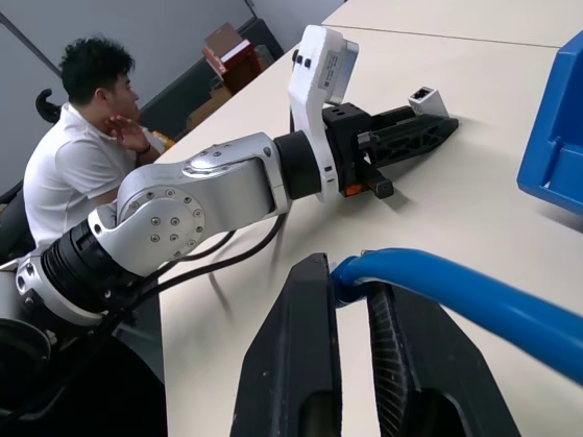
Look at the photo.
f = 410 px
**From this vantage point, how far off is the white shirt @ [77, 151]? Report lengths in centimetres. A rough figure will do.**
About 100 cm

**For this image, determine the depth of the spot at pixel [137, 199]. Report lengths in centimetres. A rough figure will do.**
About 25 cm

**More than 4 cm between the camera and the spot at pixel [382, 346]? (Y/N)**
Y

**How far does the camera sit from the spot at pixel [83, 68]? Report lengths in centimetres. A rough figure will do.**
About 98 cm

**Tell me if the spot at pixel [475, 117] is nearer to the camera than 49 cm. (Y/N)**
Y

